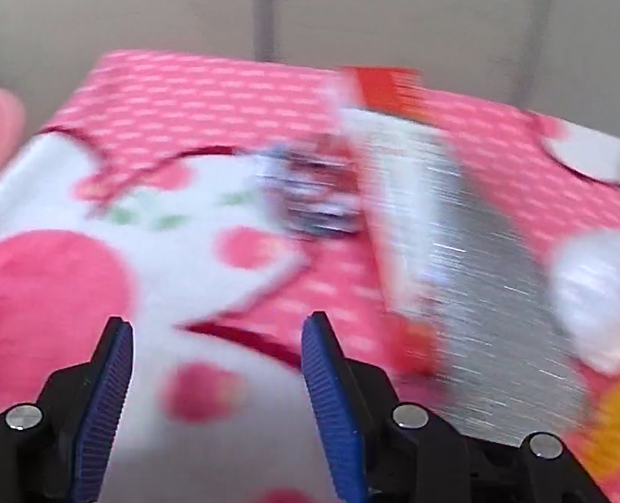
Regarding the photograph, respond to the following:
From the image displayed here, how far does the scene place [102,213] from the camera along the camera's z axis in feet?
0.774

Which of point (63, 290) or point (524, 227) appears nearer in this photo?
point (63, 290)

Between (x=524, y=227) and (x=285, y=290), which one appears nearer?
(x=285, y=290)

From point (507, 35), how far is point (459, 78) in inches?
3.85

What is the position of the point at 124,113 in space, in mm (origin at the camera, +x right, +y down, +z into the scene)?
(-126, -95, 299)

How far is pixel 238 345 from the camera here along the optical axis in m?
0.195

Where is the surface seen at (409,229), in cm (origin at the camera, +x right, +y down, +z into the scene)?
(4.0, -0.8, 18.5)

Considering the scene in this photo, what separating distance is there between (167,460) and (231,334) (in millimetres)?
61

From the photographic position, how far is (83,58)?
20.61 inches

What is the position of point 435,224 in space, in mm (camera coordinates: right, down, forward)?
(50, -10, 185)

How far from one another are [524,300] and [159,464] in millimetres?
162

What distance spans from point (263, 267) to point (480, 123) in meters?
0.194

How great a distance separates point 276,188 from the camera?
0.217 metres

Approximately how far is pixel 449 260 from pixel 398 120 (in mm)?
65

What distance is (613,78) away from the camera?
2.105 feet

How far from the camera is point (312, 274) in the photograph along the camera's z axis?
22.4 centimetres

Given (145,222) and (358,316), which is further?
(145,222)

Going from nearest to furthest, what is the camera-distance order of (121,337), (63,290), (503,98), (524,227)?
(121,337) → (63,290) → (524,227) → (503,98)

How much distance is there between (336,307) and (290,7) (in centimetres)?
44.2

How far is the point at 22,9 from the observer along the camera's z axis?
0.456 meters

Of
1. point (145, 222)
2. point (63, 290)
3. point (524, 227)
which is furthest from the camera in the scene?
point (524, 227)

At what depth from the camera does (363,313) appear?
0.212 meters

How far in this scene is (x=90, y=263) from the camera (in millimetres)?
214
